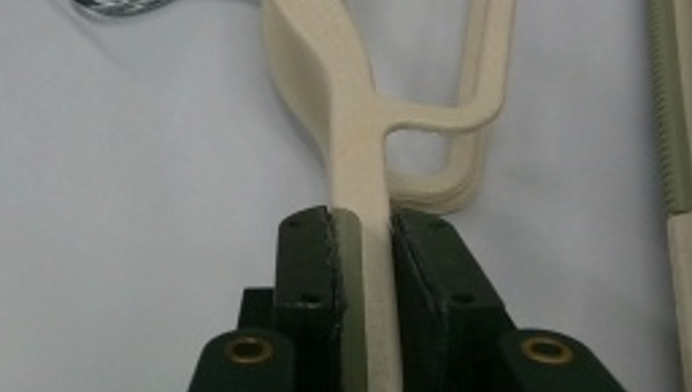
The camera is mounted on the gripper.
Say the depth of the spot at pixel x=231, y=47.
188 millimetres

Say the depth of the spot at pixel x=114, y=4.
202 millimetres

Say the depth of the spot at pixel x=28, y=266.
154 millimetres

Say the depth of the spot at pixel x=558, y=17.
180 millimetres

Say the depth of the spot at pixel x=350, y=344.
83 millimetres

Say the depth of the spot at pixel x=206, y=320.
141 millimetres

